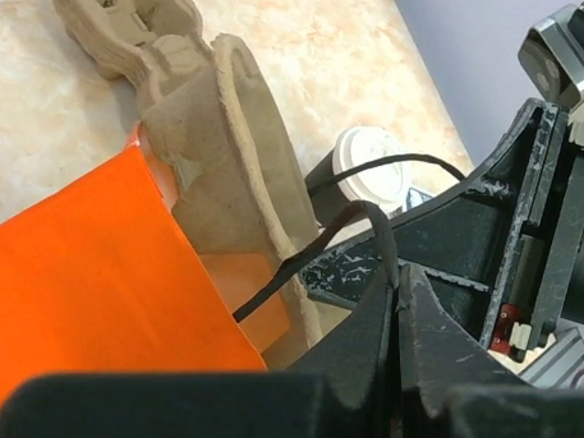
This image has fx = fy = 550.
what is distance of the spot at (294, 284) to the camera
(Unit: inches)
Answer:
Roughly 8.6 inches from the viewpoint.
What's the depth of the spot at (438, 183) in this frame in inches?
Answer:
About 30.9 inches from the camera.
What's the camera's distance to the spot at (422, 310) in inches?
Answer:
Maybe 4.2 inches.
Tell me the distance from the viewpoint to the spot at (555, 121). (Unit: inches)
Answer:
It's about 7.7 inches away.
Tell which is farther away: the spot at (56, 8) or the spot at (345, 61).
Answer:
Looks like the spot at (345, 61).
